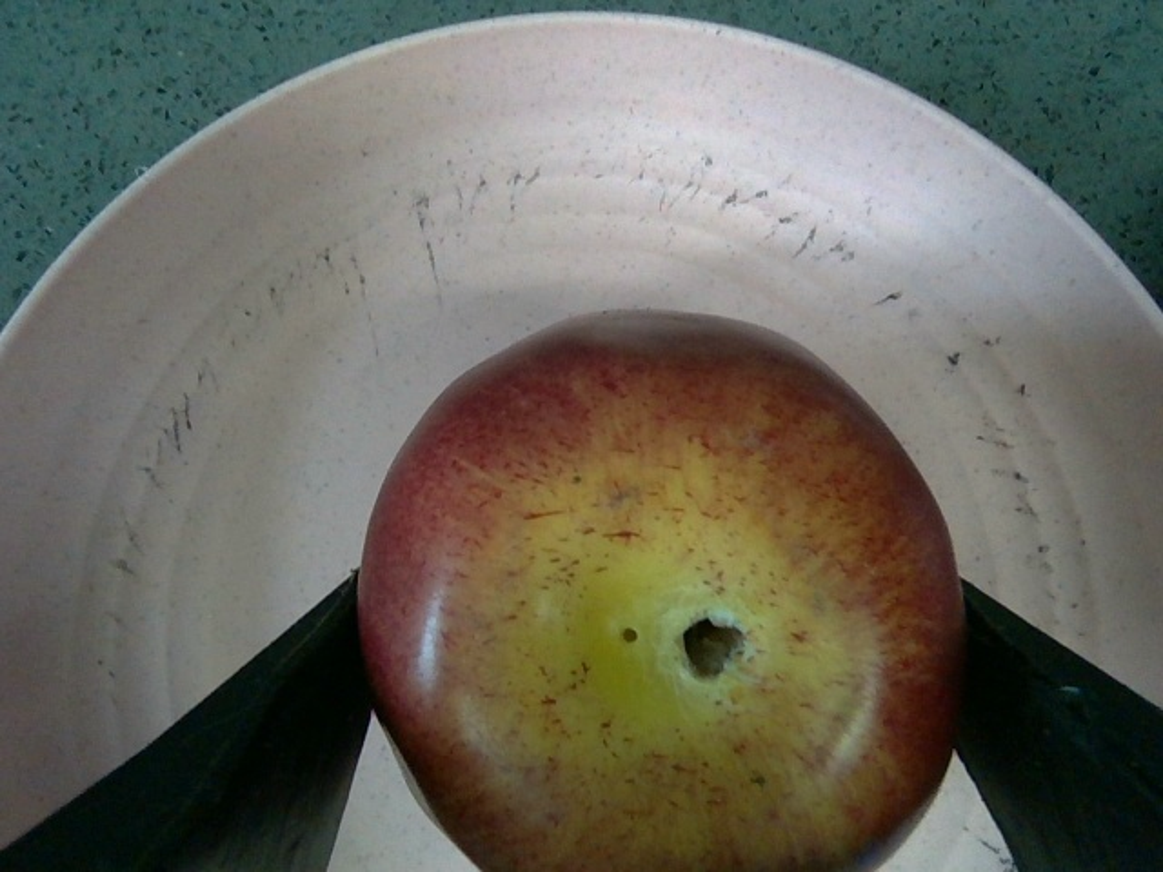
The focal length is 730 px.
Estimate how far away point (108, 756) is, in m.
0.128
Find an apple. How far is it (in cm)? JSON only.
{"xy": [664, 618], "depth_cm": 7.2}
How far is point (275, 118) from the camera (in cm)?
14.3
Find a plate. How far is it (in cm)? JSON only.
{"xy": [220, 367], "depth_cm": 14.8}
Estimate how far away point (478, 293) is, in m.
0.156
